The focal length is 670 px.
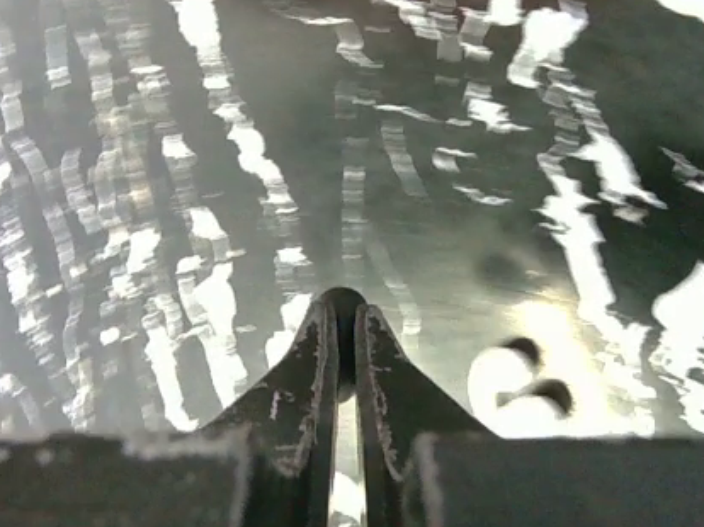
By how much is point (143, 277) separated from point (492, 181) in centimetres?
16.8

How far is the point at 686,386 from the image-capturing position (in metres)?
0.164

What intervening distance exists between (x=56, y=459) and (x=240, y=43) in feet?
0.720

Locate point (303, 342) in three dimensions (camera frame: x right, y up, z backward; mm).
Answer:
(-8, -14, -117)

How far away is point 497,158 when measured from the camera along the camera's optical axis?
0.183 meters

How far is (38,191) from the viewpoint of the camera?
0.330m

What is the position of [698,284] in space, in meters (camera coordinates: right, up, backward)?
(0.083, -0.005, -0.158)

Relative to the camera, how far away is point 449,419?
0.085 m

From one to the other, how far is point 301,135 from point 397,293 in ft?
0.204

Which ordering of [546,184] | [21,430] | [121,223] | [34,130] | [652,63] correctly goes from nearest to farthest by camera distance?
[652,63] → [546,184] → [121,223] → [34,130] → [21,430]

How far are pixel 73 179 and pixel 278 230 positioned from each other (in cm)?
12.9

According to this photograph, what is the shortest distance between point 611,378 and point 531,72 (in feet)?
0.272

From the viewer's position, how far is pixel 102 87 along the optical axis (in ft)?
0.937

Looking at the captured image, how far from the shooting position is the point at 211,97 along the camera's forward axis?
0.247 meters

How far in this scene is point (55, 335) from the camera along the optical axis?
1.117 feet

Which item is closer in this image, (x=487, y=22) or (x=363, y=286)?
(x=487, y=22)

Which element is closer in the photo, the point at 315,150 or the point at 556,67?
the point at 556,67

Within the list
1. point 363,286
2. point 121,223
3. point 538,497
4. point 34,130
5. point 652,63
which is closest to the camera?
point 538,497

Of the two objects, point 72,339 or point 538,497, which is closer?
point 538,497

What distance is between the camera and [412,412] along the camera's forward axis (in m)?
0.087

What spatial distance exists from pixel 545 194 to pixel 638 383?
54mm

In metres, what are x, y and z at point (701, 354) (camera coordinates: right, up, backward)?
(0.084, -0.022, -0.161)

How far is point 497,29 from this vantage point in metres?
0.177
